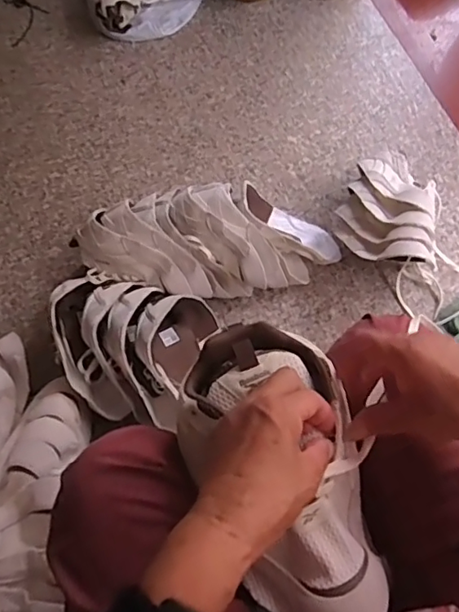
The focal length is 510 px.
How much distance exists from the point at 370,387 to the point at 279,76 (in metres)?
0.951

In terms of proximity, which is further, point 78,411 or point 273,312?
point 273,312

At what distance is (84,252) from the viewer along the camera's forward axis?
894 mm

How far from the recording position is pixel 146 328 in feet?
2.665

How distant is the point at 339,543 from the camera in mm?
385

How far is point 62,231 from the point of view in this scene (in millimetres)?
1035

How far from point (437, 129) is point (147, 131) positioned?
2.119 ft

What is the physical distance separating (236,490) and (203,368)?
0.453ft

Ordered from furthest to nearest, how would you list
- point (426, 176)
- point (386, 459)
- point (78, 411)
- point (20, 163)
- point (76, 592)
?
point (20, 163) → point (426, 176) → point (78, 411) → point (386, 459) → point (76, 592)

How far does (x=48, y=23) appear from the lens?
4.233ft

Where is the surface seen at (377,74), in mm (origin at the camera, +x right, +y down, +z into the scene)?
(355, -555, 1141)

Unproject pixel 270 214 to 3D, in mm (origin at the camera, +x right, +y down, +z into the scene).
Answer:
(81, -180, 981)

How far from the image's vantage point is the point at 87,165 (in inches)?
43.23

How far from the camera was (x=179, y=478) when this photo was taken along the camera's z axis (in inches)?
16.81

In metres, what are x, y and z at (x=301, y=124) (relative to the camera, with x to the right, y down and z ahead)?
(0.161, -0.408, 1.096)

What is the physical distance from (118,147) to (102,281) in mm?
382

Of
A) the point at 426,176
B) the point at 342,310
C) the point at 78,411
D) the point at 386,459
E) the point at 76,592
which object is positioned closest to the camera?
the point at 76,592

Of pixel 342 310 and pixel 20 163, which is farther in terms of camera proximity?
pixel 20 163

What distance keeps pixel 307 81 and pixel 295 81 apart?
2.9 centimetres

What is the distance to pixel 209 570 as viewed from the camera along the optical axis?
296mm

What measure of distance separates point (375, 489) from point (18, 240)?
2.737 ft

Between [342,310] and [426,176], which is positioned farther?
[426,176]

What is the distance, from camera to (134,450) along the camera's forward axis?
428mm
